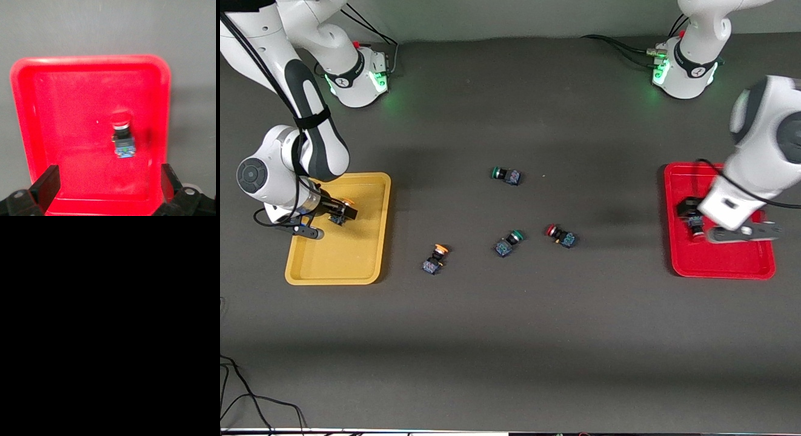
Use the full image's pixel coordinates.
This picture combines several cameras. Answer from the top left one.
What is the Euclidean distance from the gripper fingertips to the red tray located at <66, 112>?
20 centimetres

